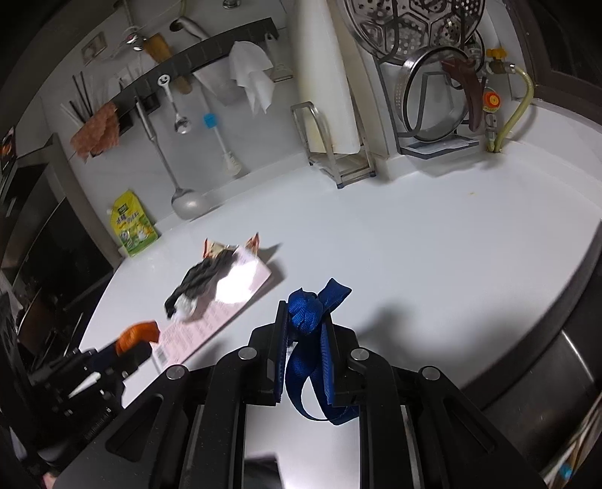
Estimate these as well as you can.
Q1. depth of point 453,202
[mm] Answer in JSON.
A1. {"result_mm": 273}

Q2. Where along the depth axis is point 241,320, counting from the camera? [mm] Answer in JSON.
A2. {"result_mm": 242}

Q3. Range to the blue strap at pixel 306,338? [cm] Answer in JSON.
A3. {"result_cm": 10.5}

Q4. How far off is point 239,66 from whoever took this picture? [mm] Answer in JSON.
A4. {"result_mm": 352}

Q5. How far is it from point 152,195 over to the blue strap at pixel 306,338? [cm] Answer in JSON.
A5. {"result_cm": 64.3}

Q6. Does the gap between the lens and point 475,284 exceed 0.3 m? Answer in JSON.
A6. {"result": false}

